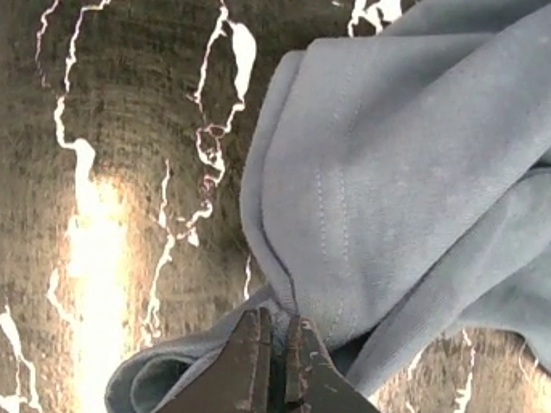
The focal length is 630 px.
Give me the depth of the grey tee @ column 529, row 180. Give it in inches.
7.8in
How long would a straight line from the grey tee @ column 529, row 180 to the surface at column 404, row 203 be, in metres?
0.047m
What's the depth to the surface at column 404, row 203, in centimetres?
18.3cm
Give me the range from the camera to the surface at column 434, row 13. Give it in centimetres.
23.0cm
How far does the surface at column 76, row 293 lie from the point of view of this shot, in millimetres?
246mm
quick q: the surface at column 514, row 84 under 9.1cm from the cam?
no
